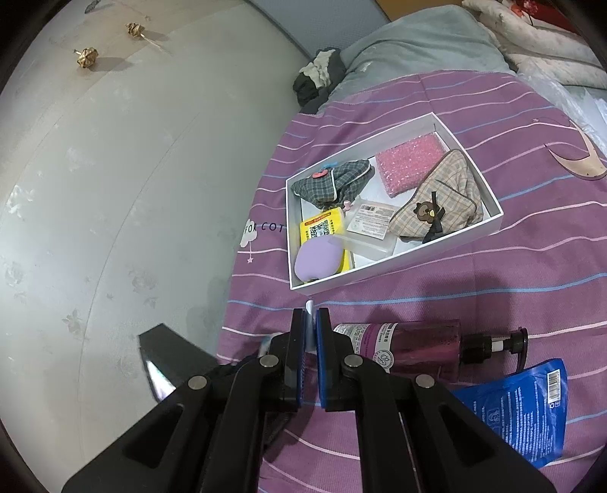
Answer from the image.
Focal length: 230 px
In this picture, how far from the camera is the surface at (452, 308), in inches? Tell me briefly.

Estimated at 7.2 inches.

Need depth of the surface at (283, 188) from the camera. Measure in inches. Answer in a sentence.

It's 16.0 inches away.

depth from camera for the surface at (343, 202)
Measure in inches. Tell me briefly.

Somewhere near 12.5 inches.

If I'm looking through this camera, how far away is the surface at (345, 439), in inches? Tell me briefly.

About 6.5 inches.

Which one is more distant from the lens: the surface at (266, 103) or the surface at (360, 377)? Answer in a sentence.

The more distant is the surface at (266, 103).

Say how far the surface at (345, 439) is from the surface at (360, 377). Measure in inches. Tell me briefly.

6.5 inches or so.

